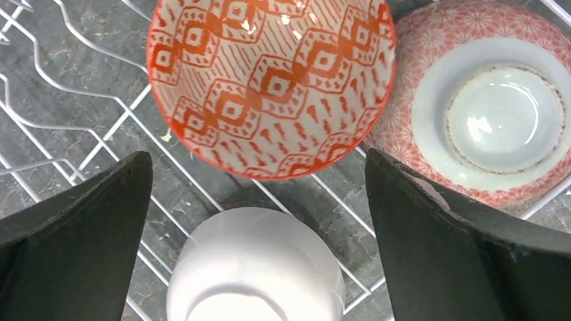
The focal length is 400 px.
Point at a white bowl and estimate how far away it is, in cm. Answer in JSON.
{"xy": [256, 277], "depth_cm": 20.6}
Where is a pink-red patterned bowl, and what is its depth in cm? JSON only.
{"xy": [270, 38], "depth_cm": 22.9}
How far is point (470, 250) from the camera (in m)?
0.073
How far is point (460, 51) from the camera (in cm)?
17.5
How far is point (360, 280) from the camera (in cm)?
26.8
